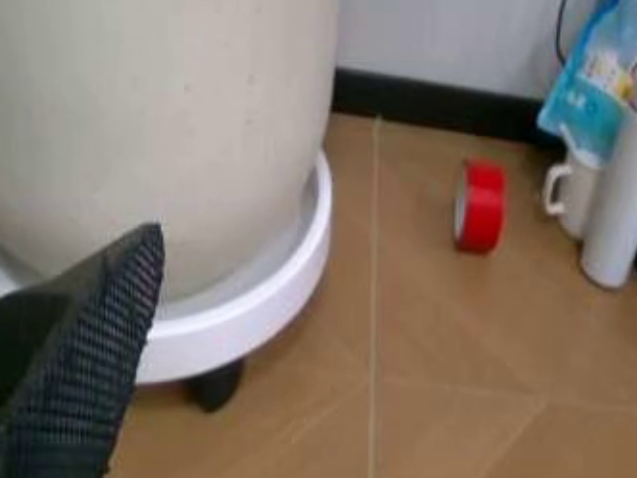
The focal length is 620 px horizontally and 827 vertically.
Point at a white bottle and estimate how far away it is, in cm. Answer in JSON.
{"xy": [630, 179], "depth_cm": 78.6}
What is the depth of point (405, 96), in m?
1.056
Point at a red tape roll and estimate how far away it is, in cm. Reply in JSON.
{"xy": [482, 206], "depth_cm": 81.8}
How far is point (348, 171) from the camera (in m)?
0.968
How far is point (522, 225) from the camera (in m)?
0.931
